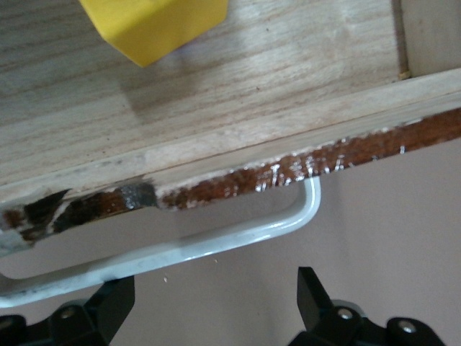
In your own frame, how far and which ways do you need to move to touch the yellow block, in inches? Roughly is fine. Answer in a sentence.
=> I'd say 1 inch left, 5 inches up and 1 inch back.
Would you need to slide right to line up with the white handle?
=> Nope.
